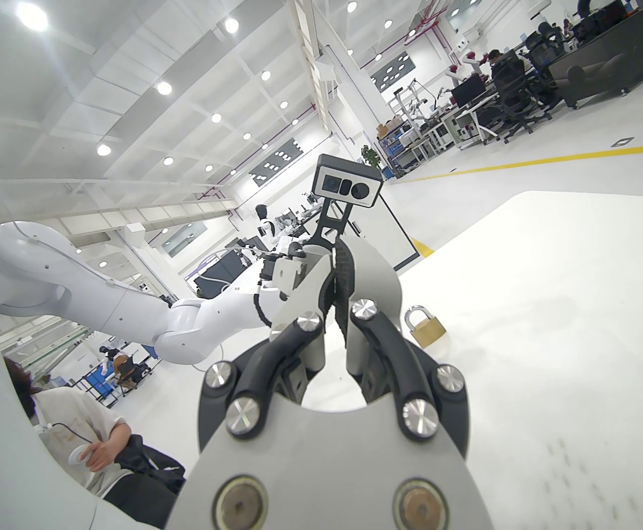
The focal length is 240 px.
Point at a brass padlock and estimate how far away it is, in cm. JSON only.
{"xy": [429, 330], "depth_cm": 34.1}
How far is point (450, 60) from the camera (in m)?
5.359
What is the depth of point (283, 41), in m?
3.742
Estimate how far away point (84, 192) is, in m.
3.527
